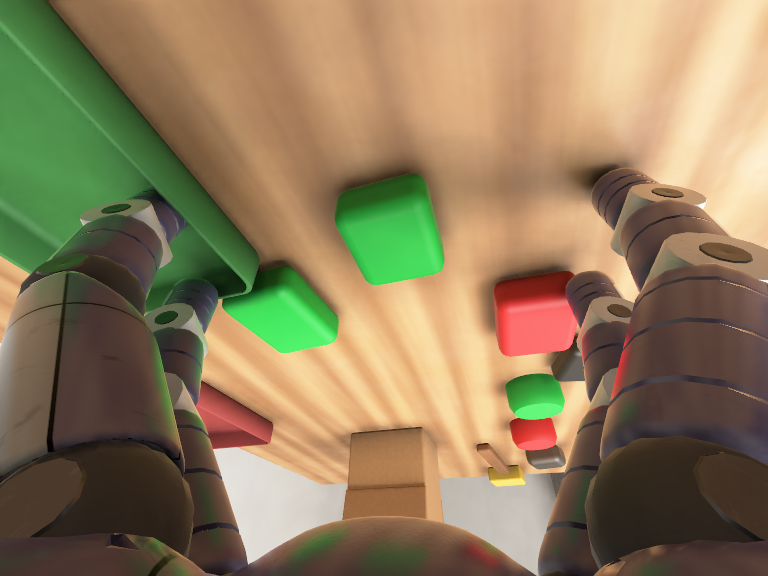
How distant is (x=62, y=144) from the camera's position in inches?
6.79

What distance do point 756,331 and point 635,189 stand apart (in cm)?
9.5

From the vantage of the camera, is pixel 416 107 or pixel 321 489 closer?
pixel 416 107

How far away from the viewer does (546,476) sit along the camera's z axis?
100.21 inches

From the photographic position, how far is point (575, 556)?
92 millimetres

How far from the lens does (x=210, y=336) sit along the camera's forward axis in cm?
31.8

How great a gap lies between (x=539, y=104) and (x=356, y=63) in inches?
3.23

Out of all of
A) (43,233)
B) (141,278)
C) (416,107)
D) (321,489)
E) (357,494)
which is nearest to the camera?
(141,278)

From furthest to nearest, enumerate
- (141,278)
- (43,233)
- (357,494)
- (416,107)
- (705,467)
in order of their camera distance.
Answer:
1. (357,494)
2. (43,233)
3. (416,107)
4. (141,278)
5. (705,467)

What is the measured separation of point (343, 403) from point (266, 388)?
0.311 ft

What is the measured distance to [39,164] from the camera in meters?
0.181

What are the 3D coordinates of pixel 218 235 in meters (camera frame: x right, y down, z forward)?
(-0.091, -0.029, 0.195)

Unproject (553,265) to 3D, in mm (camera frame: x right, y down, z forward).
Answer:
(114, -15, 241)

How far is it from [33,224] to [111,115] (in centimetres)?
12.2

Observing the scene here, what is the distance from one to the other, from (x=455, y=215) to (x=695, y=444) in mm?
168

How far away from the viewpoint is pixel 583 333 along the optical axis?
0.606ft

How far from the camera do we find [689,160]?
0.588 feet

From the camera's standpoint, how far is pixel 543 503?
2.457 metres

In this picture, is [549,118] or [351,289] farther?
[351,289]

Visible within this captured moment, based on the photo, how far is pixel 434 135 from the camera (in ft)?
0.558

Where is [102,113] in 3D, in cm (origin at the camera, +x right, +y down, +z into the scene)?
(-11.2, -6.9, 14.1)

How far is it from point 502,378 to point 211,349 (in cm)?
29.5

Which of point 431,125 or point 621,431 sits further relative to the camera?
point 431,125
